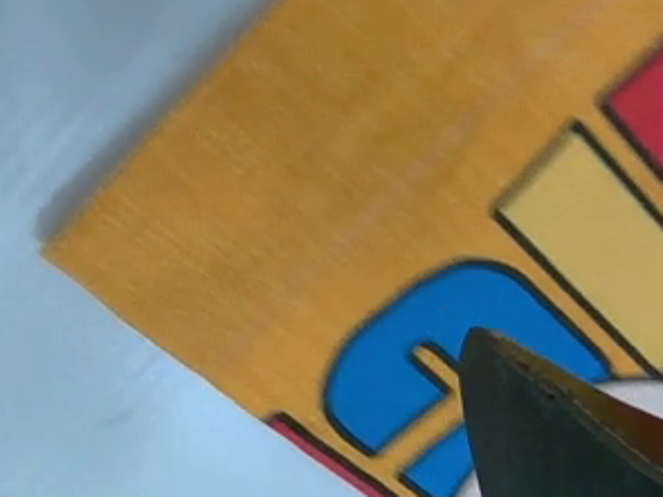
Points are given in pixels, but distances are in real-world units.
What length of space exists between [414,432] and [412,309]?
0.037m

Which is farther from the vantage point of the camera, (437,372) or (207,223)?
(437,372)

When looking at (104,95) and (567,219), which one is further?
(567,219)

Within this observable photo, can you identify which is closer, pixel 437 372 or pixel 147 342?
pixel 147 342

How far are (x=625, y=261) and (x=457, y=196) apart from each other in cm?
4.8

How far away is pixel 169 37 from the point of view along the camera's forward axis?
164mm

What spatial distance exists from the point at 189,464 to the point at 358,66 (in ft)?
0.343

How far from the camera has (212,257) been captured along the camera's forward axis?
18.8 centimetres

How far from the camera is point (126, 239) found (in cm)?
18.0

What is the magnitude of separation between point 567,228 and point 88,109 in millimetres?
110

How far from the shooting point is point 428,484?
0.235 m

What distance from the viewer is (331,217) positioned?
0.191 metres

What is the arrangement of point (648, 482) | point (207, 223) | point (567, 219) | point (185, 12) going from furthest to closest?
point (567, 219)
point (207, 223)
point (185, 12)
point (648, 482)

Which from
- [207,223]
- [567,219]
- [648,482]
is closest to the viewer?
[648,482]

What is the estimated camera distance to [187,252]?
0.186 meters

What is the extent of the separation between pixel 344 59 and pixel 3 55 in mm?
66

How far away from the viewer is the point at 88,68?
0.163 m

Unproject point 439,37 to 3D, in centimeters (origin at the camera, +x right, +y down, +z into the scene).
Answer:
(2.1, -4.2, 17.8)

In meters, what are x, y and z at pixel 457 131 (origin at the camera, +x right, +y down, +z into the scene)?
(0.026, -0.024, 0.188)

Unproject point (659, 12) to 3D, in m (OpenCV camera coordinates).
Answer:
(0.066, -0.048, 0.188)

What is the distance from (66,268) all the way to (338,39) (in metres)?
0.073

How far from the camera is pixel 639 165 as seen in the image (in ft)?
0.670

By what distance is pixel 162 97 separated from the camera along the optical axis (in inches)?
6.65
